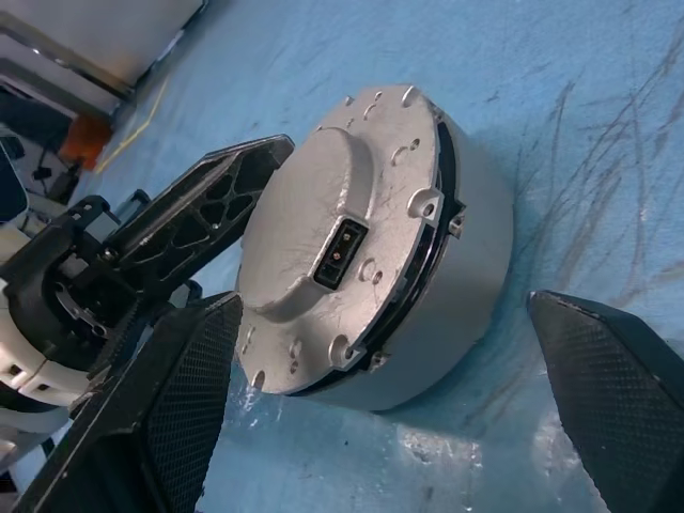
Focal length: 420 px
depth reading for point column 198, row 31 (cm): 63
distance camera to the motor housing at pixel column 455, row 322 (cm): 11
depth of point column 294, row 260 (cm): 11
point column 407, row 401 depth value (cm): 13
depth reading for point column 156, row 447 (cm): 6
